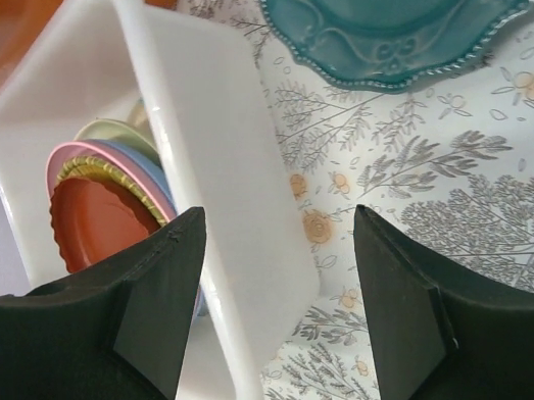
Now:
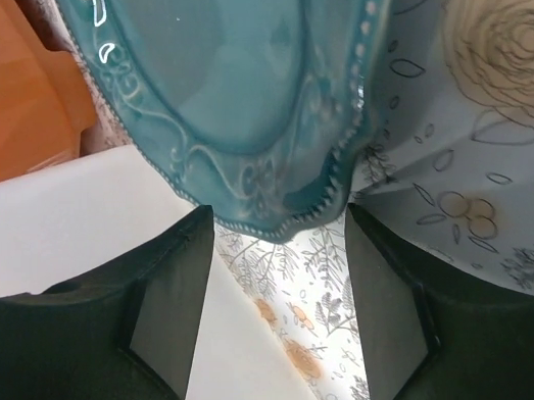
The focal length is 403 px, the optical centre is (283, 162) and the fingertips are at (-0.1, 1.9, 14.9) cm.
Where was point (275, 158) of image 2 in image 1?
[419, 37]
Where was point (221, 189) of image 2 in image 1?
[350, 57]
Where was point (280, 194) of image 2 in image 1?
[420, 56]
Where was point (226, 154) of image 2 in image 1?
[360, 36]
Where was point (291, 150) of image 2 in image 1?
[442, 29]
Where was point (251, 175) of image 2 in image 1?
[386, 49]
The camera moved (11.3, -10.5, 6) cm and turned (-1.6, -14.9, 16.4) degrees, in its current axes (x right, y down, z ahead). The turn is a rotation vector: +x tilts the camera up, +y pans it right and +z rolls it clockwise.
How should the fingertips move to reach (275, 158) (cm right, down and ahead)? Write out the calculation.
In image 1: (419, 37)
Lens distortion: small
Corrected for the turn = (419, 37) rotated by (1.6, 14.9, -16.4) degrees = (500, -46)
Parallax in x = 500 - 275 = 225 px
Pixels from centre = 500 - 283 = 217 px
Depth = (focal length * move right - pixels from centre * move ahead) / parallax = (403 * 11.3 - 217 * 6) / 225 = (4553.9 - 1302) / 225 = 3251.9 / 225 = 14.5 cm
Right of the camera = (x - centre x) * depth / focal length = (275 - 283) * 14.5 / 403 = -0.3 cm
Down from the camera = (y - centre y) * depth / focal length = (158 - 162) * 14.5 / 403 = -0.1 cm
Offset = (right, down, depth) - fingertips = (-0.3, -0.1, 14.5) - (-0.1, 1.9, 14.9) = (-0.2, -2.0, -0.4) cm
Between the fingers? maybe
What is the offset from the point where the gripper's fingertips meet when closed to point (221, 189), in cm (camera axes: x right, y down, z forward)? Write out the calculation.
In image 1: (350, 57)
Lens distortion: small
Corrected for the turn = (350, 57) rotated by (1.6, 14.9, -16.4) degrees = (427, 5)
Parallax in x = 427 - 221 = 206 px
Pixels from centre = 427 - 283 = 144 px
Depth = (focal length * move right - pixels from centre * move ahead) / parallax = (403 * 11.3 - 144 * 6) / 206 = (4553.9 - 864) / 206 = 3689.9 / 206 = 17.9 cm
Right of the camera = (x - centre x) * depth / focal length = (221 - 283) * 17.9 / 403 = -2.8 cm
Down from the camera = (y - centre y) * depth / focal length = (189 - 162) * 17.9 / 403 = 1.2 cm
Offset = (right, down, depth) - fingertips = (-2.8, 1.2, 17.9) - (-0.1, 1.9, 14.9) = (-2.7, -0.7, 3.0) cm
Between the fingers? no
